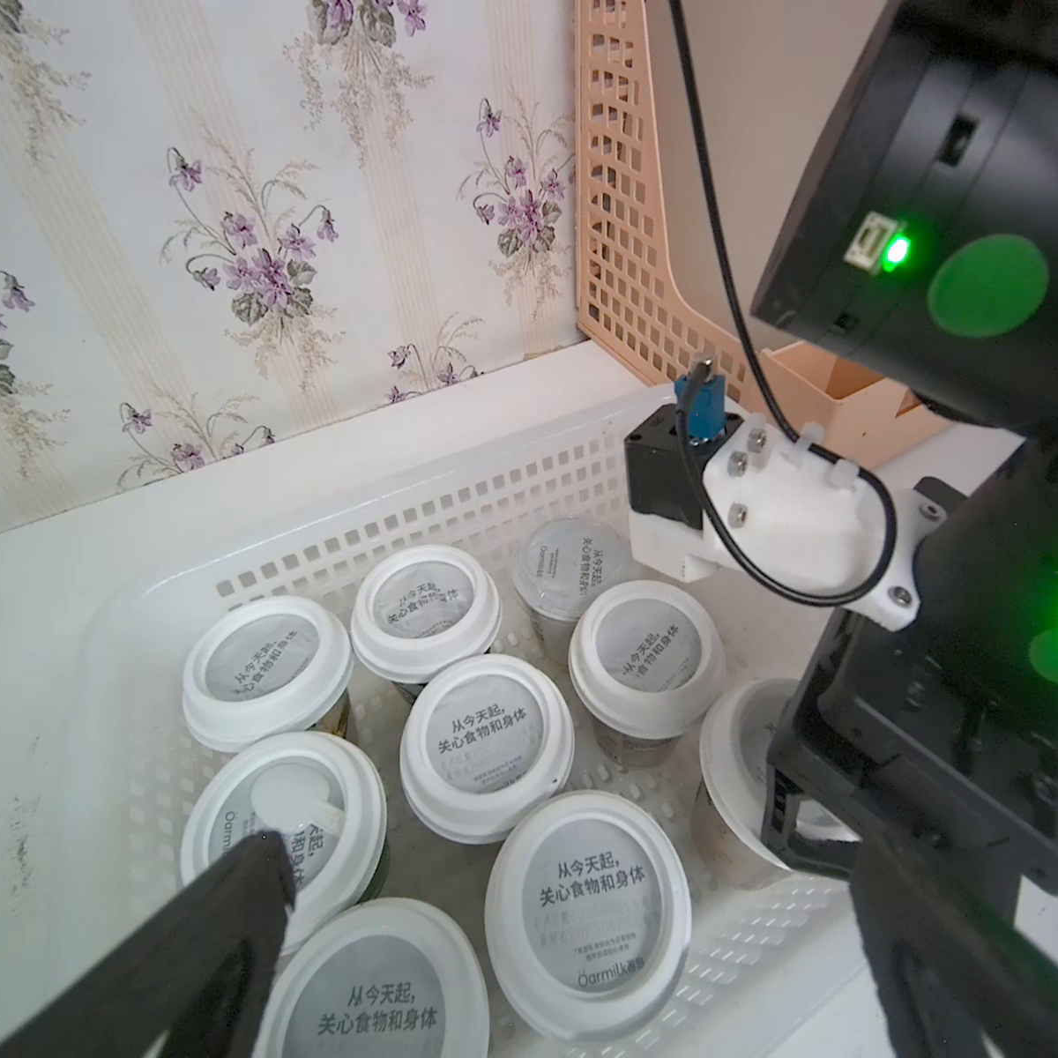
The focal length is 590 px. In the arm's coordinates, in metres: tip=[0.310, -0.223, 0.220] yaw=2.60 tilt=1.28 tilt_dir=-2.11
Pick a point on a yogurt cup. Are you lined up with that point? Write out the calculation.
Yogurt cup: at (489, 733)
Where the gripper would land if lowered straight down: (577, 1010)
Gap right in the image ~ -0.036 m
Gap up in the image ~ 0.087 m
Image right, in the arm's axes = (cos(yaw), sin(yaw)) = (cos(2.60), sin(2.60)) = (-0.857, 0.516)
Image up, in the arm's axes = (-sin(yaw), cos(yaw)) = (-0.516, -0.857)
Move = gap right * image right + gap up * image up = -0.036 * (-0.857, 0.516) + 0.087 * (-0.516, -0.857) = (-0.014, -0.093) m
Target = tip + move = (0.310, -0.223) + (-0.014, -0.093) = (0.296, -0.316) m
Distance to move = sqrt((-0.014)**2 + (-0.093)**2) = 0.094 m
Lined up (within 0.02 m)? 0.094 >= 0.02, so no
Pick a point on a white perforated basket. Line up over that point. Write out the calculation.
White perforated basket: at (571, 482)
Where the gripper would land if lowered straight down: (577, 1010)
Gap right in the image ~ -0.004 m
Gap up in the image ~ 0.238 m
Image right, in the arm's axes = (cos(yaw), sin(yaw)) = (cos(2.60), sin(2.60)) = (-0.857, 0.516)
Image up, in the arm's axes = (-sin(yaw), cos(yaw)) = (-0.516, -0.857)
Move = gap right * image right + gap up * image up = -0.004 * (-0.857, 0.516) + 0.238 * (-0.516, -0.857) = (-0.119, -0.206) m
Target = tip + move = (0.310, -0.223) + (-0.119, -0.206) = (0.191, -0.429) m
Distance to move = sqrt((-0.119)**2 + (-0.206)**2) = 0.238 m
Lined up already (within 0.02 m)? 0.238 >= 0.02, so no
